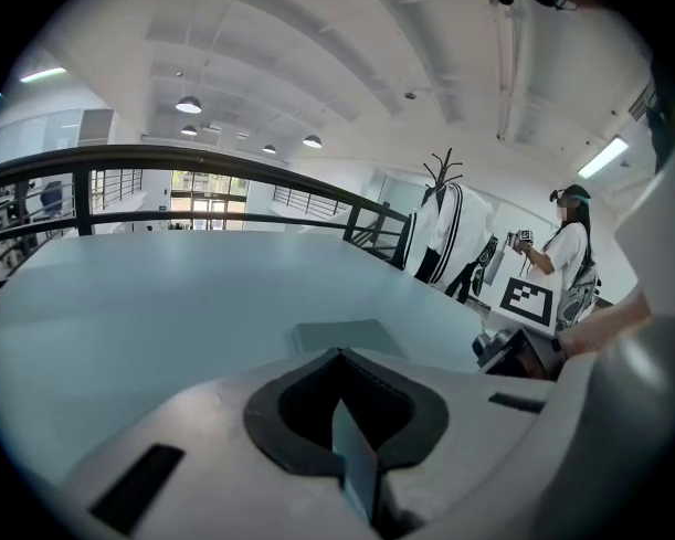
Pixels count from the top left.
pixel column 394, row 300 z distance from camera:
42 cm
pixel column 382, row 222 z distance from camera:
422 cm
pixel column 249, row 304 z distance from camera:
26 cm
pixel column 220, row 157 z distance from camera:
47 cm
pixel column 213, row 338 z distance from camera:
18 cm
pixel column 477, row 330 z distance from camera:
39 cm
